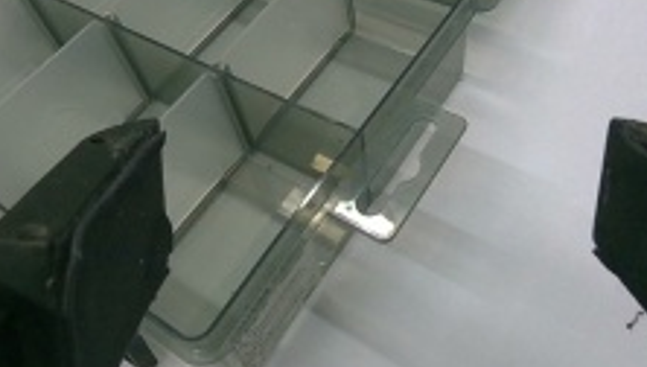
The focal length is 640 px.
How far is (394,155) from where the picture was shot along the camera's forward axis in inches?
6.35

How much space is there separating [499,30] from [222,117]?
0.353ft

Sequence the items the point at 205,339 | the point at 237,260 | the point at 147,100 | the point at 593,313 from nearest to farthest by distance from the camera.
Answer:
the point at 205,339
the point at 593,313
the point at 237,260
the point at 147,100

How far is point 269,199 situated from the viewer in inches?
7.94

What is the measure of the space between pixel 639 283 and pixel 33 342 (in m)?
0.08

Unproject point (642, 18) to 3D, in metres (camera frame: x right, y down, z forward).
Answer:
(0.114, -0.059, 0.220)

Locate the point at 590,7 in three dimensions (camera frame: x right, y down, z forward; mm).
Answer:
(98, -65, 227)

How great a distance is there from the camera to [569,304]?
172mm

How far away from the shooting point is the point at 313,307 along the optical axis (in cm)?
18.2

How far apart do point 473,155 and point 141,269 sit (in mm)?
135

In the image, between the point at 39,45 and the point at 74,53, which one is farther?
the point at 39,45

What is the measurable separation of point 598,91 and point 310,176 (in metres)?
0.10

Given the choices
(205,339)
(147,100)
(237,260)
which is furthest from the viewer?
(147,100)

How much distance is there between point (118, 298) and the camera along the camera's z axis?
0.08 m

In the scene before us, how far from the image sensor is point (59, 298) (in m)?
0.07

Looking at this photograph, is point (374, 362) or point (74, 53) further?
point (74, 53)

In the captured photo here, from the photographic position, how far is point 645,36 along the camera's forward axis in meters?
0.22

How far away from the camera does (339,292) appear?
183 millimetres

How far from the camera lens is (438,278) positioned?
0.595ft

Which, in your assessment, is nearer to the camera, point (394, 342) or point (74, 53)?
point (394, 342)

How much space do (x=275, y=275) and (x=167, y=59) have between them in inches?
3.16

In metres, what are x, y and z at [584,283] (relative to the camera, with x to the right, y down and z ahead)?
(0.070, 0.027, 0.174)

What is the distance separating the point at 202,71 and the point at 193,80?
0.01m
